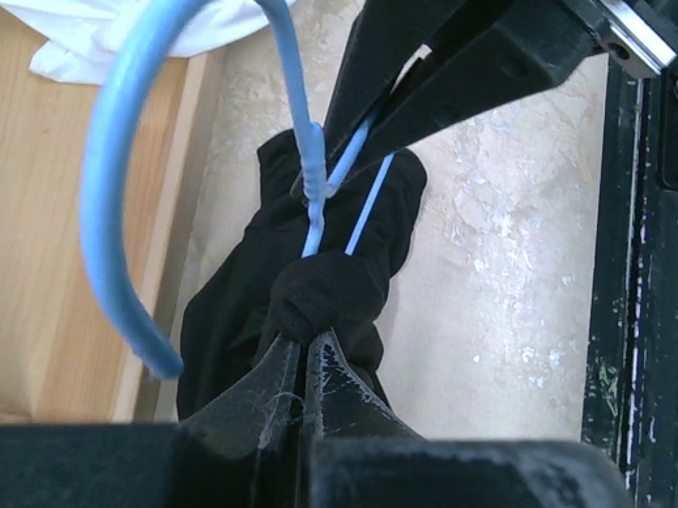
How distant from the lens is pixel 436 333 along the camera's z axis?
0.442 metres

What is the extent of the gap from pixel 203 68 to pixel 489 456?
0.435 m

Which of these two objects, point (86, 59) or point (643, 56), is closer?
point (643, 56)

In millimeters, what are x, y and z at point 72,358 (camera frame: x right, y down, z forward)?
(-223, 87, 422)

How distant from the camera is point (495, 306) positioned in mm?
448

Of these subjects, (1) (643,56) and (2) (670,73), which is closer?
(1) (643,56)

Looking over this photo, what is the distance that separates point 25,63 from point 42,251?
0.178 meters

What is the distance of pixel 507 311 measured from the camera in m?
0.448

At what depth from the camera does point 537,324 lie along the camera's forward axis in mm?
447

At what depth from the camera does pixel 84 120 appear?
0.454m

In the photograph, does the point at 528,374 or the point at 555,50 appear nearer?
the point at 555,50

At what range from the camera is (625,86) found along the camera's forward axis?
489mm

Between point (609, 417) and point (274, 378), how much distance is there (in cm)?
45.1

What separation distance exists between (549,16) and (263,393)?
3.89 inches

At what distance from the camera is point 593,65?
1.600ft

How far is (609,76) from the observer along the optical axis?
48.7 cm

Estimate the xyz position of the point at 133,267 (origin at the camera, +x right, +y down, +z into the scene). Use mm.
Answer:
(-176, 11, 434)

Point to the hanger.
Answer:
[103,154]
